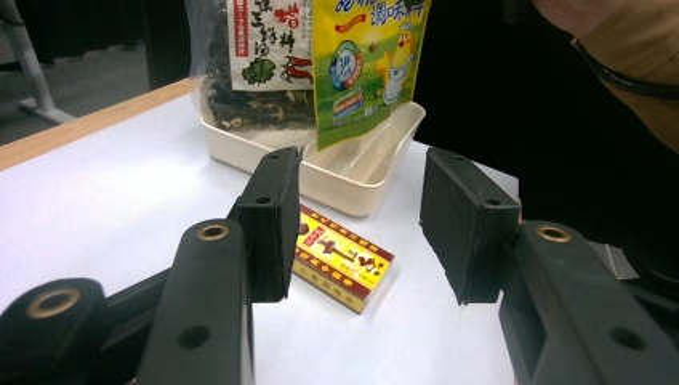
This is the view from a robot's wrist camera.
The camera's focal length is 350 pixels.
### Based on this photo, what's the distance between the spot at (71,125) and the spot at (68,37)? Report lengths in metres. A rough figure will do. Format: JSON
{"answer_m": 2.04}

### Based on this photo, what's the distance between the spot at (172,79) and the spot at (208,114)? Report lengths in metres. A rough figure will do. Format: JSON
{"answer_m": 1.21}

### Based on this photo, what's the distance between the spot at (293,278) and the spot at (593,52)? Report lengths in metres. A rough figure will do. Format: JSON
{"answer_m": 0.38}

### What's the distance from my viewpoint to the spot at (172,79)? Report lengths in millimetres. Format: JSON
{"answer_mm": 1408}

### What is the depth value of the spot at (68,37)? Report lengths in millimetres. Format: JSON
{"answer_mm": 1922}

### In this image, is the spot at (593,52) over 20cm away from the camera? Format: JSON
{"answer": true}

